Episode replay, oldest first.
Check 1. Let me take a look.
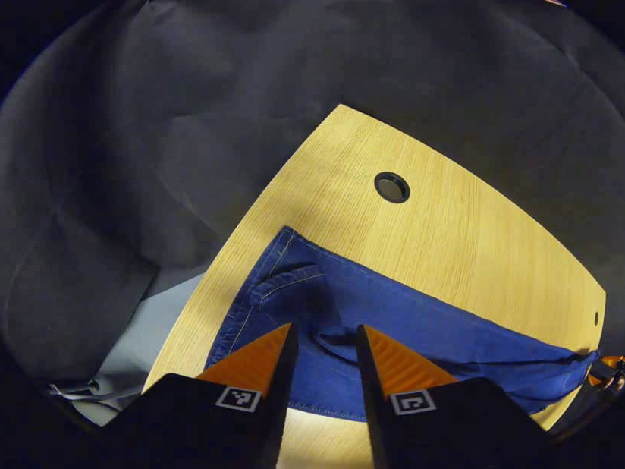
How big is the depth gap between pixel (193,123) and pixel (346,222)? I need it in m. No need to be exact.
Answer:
Pixel (193,123) sits 0.12 m further back.
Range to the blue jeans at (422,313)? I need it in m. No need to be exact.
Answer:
Its depth is about 0.27 m.
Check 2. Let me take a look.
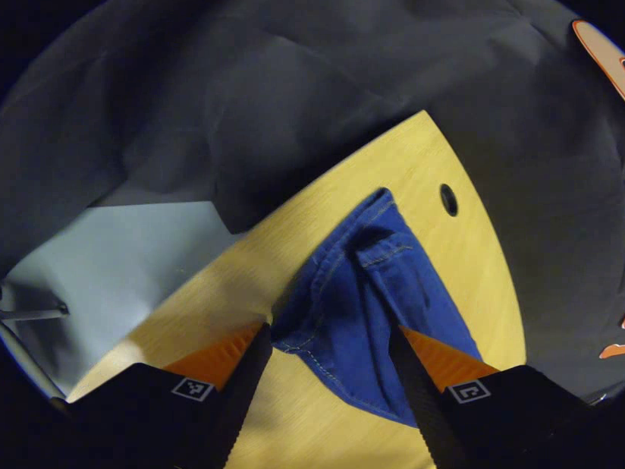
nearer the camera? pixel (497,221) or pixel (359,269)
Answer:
Pixel (359,269), it seems.
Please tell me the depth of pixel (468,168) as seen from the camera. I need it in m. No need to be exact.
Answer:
It's 0.44 m away.
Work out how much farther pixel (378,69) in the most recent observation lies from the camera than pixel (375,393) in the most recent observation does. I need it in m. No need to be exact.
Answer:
Pixel (378,69) in the most recent observation sits 0.22 m further back.
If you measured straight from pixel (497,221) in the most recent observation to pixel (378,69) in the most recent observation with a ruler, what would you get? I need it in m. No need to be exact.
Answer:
Around 0.49 m, point to point.
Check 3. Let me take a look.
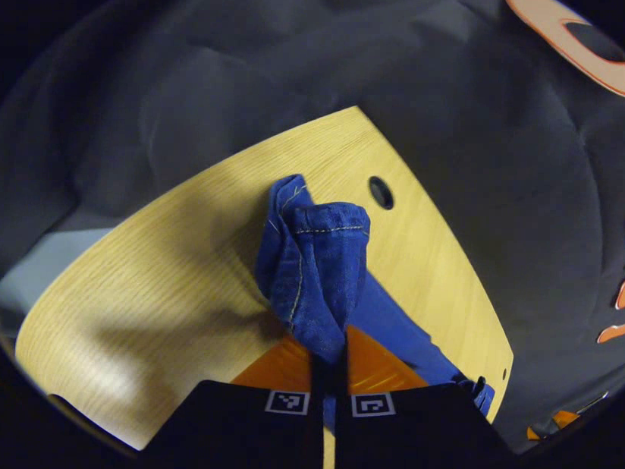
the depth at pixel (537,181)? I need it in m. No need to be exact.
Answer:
It's 0.29 m away.
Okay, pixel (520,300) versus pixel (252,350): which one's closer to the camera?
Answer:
Going with pixel (252,350).
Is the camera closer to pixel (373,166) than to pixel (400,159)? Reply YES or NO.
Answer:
YES.
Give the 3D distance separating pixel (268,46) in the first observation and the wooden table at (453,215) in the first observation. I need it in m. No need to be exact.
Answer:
It's about 0.48 m.
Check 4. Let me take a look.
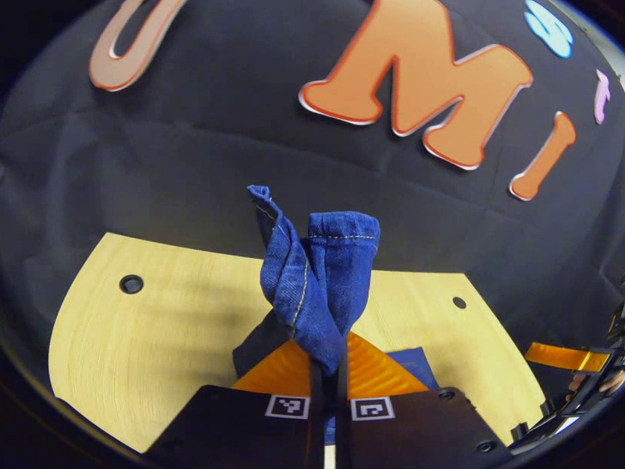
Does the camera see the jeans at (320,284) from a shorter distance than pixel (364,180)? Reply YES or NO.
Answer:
YES.
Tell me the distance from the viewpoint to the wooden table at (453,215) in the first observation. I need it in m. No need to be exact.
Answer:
Looks like 0.36 m.
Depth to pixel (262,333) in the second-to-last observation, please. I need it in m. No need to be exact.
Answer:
Maybe 0.17 m.
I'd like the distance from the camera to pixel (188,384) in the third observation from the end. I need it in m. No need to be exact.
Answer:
Approximately 0.07 m.
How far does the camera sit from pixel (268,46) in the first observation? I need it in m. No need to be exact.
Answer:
About 0.31 m from the camera.
